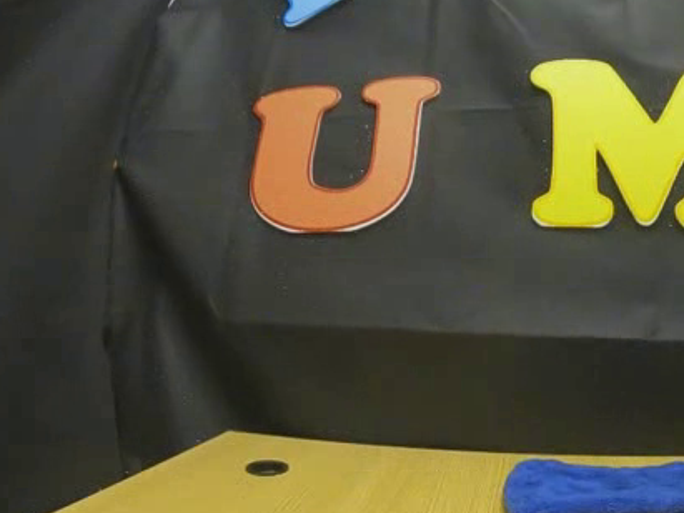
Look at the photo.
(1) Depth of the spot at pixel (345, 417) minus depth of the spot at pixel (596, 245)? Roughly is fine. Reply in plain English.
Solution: About 0.10 meters further away.
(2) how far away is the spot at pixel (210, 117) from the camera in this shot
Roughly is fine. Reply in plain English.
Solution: I'd say 0.91 meters.
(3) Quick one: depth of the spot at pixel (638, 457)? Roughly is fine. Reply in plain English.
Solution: I'd say 0.57 meters.
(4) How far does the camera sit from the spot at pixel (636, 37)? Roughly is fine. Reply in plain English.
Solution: About 0.66 meters from the camera.
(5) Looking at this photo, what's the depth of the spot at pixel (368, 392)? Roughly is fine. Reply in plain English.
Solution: Its depth is about 0.72 meters.
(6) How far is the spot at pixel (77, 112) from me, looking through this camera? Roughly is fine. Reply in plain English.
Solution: 0.85 meters, roughly.
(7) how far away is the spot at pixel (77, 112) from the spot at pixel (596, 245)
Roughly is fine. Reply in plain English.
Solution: Best guess: 0.88 meters.
